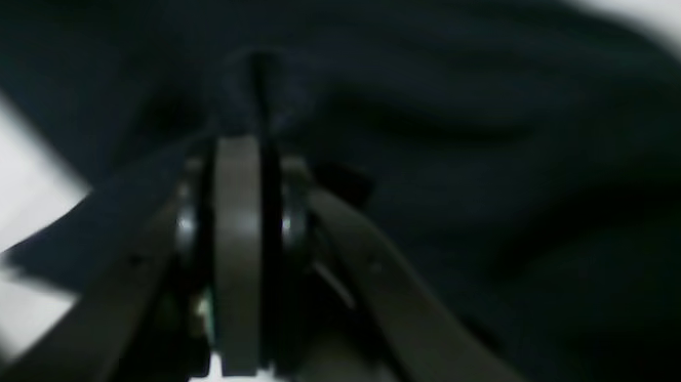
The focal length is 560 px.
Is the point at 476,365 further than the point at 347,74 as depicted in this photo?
No

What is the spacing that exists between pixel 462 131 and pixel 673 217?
0.267 ft

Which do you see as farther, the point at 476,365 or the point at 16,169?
the point at 16,169

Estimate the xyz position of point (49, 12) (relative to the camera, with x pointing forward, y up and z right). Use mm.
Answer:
(236, 80, -130)

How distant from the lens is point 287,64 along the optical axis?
0.723ft

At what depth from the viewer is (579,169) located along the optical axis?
8.73 inches

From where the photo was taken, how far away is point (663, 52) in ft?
0.80

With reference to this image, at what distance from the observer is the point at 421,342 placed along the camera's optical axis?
71 mm

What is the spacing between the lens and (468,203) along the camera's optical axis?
0.715 feet

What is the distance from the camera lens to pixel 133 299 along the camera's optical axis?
0.237 feet

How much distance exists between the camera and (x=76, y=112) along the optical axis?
231mm

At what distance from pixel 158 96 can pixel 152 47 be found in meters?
0.02

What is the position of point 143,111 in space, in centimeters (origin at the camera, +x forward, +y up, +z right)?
(22.2, 3.3, -8.1)

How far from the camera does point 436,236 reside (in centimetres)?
21.6

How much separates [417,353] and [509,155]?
0.17m

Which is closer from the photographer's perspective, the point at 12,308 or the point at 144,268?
the point at 144,268

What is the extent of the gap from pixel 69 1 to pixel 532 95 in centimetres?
19.6
